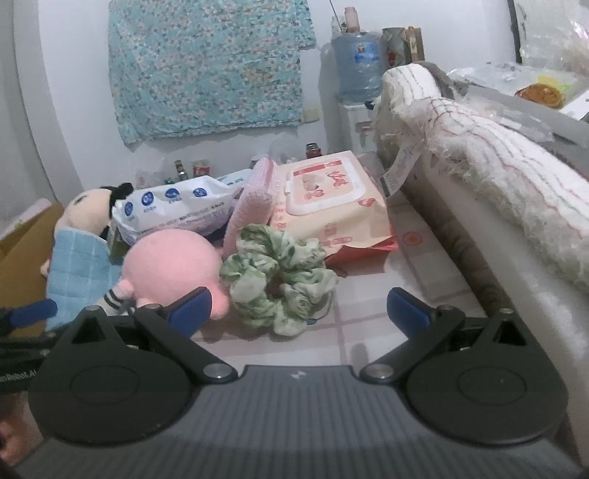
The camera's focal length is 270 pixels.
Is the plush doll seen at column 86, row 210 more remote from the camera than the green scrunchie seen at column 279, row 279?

yes

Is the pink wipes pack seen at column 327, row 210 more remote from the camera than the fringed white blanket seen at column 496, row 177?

yes

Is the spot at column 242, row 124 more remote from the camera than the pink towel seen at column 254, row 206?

yes

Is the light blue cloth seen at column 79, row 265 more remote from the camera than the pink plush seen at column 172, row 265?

yes

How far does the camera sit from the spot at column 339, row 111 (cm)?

roughly 151.5 centimeters

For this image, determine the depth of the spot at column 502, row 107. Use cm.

roughly 19.9 centimeters

